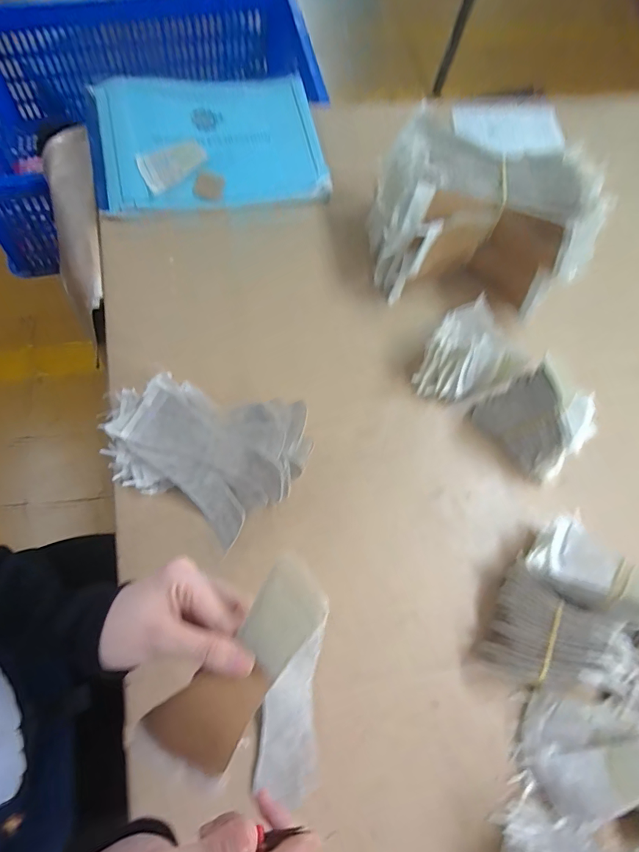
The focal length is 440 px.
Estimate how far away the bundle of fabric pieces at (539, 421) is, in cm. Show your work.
Endpoints: (481, 394), (559, 473)
Real size ≈ 11.4 cm
Apparent size = sqrt((559 - 481)^2 + (473 - 394)^2) = 111 px
Distance = focal length * real size / apparent size = 440 * 11.4 / 111 = 45.2 cm
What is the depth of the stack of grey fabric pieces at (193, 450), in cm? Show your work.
Endpoints: (117, 393), (287, 495)
Real size ≈ 19.7 cm
Apparent size = sqrt((287 - 117)^2 + (495 - 393)^2) = 198 px
Distance = focal length * real size / apparent size = 440 * 19.7 / 198 = 43.8 cm
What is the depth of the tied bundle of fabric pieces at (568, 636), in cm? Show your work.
Endpoints: (494, 598), (631, 687)
Real size ≈ 15.0 cm
Apparent size = sqrt((631 - 494)^2 + (687 - 598)^2) = 163 px
Distance = focal length * real size / apparent size = 440 * 15.0 / 163 = 40.5 cm
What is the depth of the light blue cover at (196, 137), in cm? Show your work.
Endpoints: (101, 152), (318, 135)
Real size ≈ 28.5 cm
Apparent size = sqrt((318 - 101)^2 + (152 - 135)^2) = 218 px
Distance = focal length * real size / apparent size = 440 * 28.5 / 218 = 57.5 cm
